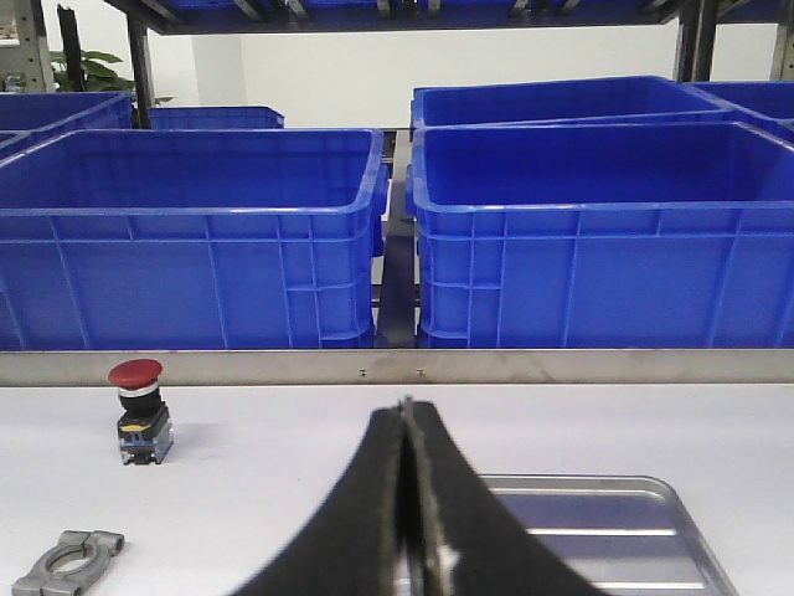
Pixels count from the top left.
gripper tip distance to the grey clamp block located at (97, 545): 350 mm.
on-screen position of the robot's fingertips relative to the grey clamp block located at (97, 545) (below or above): Above.
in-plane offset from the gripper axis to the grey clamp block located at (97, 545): 188 mm left / 215 mm down.
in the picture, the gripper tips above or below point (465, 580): Above.
